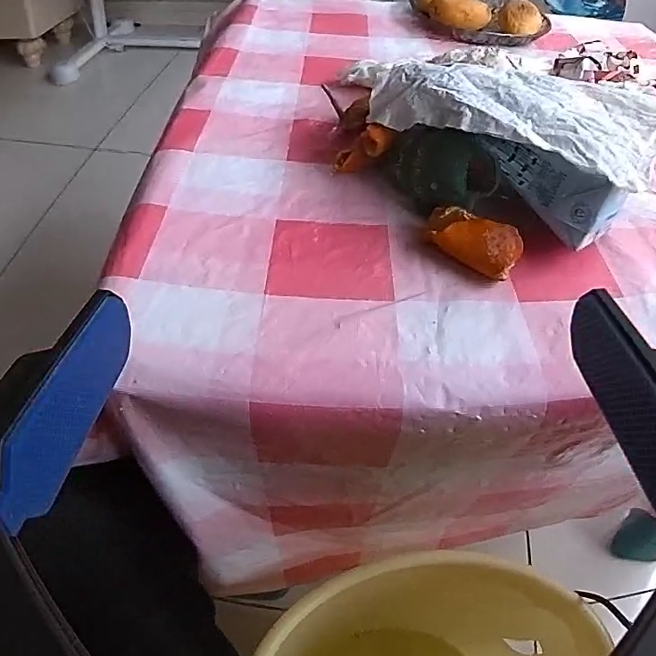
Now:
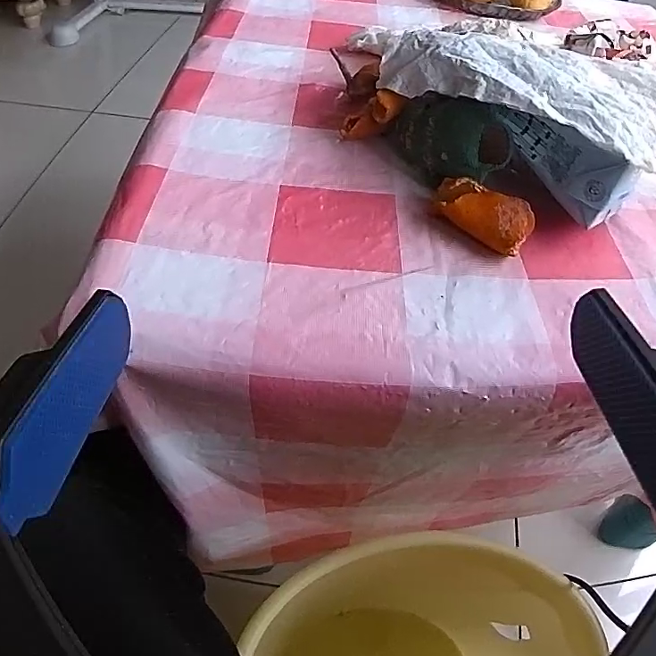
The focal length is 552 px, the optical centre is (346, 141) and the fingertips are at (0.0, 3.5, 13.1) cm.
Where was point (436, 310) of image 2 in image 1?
[428, 334]
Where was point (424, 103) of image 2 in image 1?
[413, 135]
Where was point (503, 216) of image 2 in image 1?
[492, 242]
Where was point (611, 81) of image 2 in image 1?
[596, 104]
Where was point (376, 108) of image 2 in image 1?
[366, 142]
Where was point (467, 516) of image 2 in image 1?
[474, 531]
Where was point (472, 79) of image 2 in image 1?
[458, 111]
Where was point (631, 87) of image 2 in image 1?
[615, 110]
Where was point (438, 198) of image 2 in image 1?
[429, 227]
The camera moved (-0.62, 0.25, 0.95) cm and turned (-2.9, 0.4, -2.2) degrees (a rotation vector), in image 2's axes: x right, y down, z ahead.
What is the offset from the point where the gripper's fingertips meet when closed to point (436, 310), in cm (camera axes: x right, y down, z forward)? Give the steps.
In image 1: (428, 334)
Lens distortion: small
Corrected for the turn = (428, 334) rotated by (2.9, -0.4, 2.2) degrees = (416, 306)
Shift in x = 416 - 436 = -20 px
Pixels from centre = 416 - 346 = 70 px
Depth = (focal length × move right - pixels from centre × move ahead) / shift = (552 × (-0.62) - 70 × 0.95) / (-20) = (-342.24 - 66.5) / (-20) = -408.74 / (-20) = 20.4 cm
Right of the camera ≈ 3.5 cm
Down from the camera ≈ 6.5 cm
Offset = (right, down, depth) - fingertips = (3.5, 6.5, 20.4) - (0.0, 3.5, 13.1) = (3.5, 3.0, 7.3) cm
Between the fingers? no
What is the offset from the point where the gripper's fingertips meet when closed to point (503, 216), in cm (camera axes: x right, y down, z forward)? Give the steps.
In image 1: (492, 242)
Lens distortion: small
Corrected for the turn = (492, 242) rotated by (2.9, -0.4, 2.2) degrees = (483, 219)
Shift in x = 483 - 503 = -20 px
Pixels from centre = 483 - 346 = 137 px
Depth = (focal length × move right - pixels from centre × move ahead) / shift = (552 × (-0.62) - 137 × 0.95) / (-20) = (-342.24 - 130.15) / (-20) = -472.39 / (-20) = 23.6 cm
Right of the camera ≈ 7.0 cm
Down from the camera ≈ 3.3 cm
Offset = (right, down, depth) - fingertips = (7.0, 3.3, 23.6) - (0.0, 3.5, 13.1) = (7.0, -0.2, 10.5) cm
Between the fingers? no
